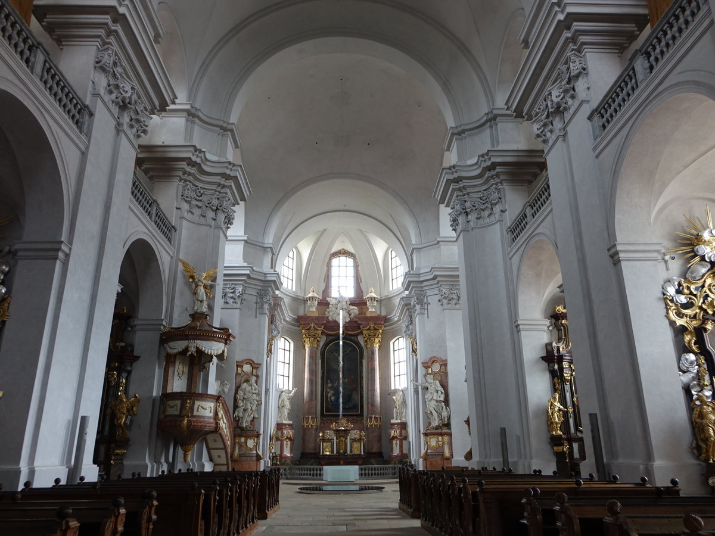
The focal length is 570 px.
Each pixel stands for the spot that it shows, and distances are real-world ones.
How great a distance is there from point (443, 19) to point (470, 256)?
5485mm

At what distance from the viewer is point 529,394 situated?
10758 millimetres

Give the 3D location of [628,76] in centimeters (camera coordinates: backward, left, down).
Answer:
(-680, -322, -227)

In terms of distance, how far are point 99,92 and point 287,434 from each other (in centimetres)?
1867

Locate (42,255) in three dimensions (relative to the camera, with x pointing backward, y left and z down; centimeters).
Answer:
(-670, 369, -14)

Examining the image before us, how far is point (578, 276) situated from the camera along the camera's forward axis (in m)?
7.83

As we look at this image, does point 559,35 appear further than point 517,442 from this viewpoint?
No

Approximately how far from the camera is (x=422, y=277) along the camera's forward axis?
62.3 feet

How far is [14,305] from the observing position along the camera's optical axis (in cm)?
651

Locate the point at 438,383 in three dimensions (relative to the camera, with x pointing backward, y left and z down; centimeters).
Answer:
(-1748, -248, 352)

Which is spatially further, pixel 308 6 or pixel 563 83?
pixel 308 6

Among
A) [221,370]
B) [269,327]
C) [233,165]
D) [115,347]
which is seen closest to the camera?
[115,347]

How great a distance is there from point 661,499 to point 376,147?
16.6 metres

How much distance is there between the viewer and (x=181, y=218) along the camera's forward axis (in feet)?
38.8

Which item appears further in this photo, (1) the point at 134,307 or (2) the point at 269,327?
(2) the point at 269,327

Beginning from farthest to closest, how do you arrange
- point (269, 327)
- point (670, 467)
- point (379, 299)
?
point (379, 299) > point (269, 327) > point (670, 467)

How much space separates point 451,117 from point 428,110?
13.0ft

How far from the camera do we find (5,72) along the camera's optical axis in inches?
229

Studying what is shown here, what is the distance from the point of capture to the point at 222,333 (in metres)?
10.6

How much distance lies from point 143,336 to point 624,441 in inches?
323

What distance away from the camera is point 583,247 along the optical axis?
783cm

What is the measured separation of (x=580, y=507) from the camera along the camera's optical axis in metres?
3.39

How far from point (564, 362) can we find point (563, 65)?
220 inches
